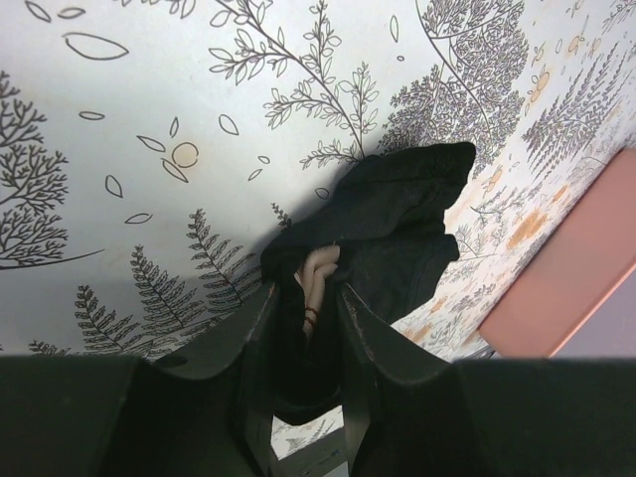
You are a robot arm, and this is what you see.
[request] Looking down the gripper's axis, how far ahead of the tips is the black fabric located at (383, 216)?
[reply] 0.9 inches.
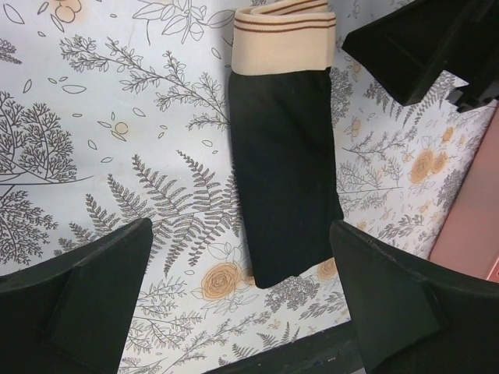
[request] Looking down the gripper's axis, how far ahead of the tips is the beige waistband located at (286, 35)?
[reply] 4.4 inches.
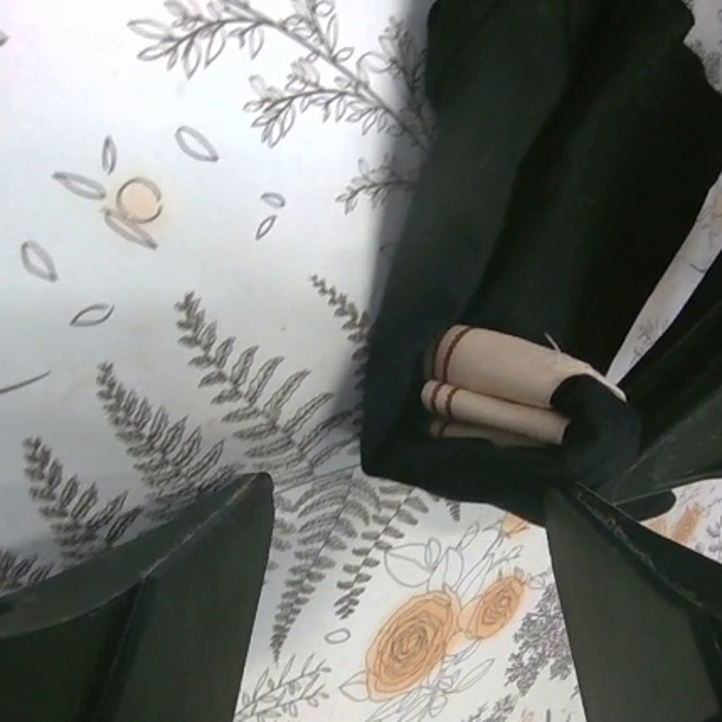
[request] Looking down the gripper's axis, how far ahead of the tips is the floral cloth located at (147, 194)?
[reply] 0.8 inches.
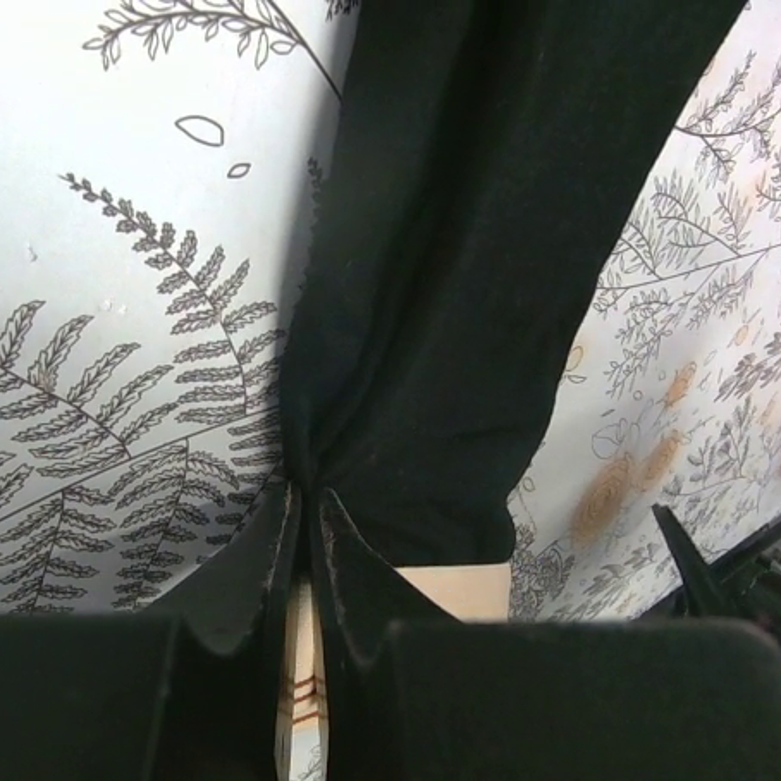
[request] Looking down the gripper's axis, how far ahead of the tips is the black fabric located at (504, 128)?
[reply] 1.3 inches.
